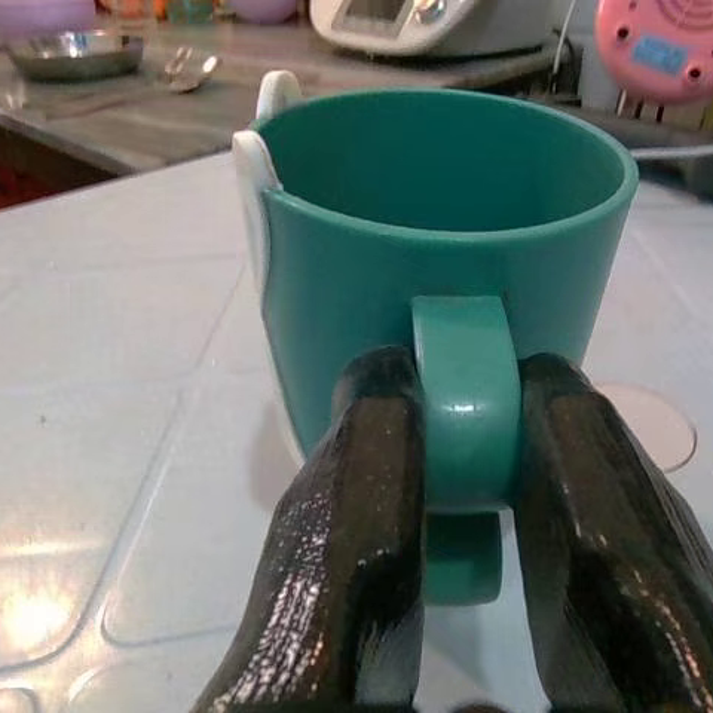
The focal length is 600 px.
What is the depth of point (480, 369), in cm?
8.4
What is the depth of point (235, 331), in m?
0.264
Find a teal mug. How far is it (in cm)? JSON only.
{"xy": [437, 260], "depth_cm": 9.1}
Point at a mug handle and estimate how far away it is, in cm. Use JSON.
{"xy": [467, 367], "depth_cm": 8.4}
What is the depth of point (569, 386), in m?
0.079
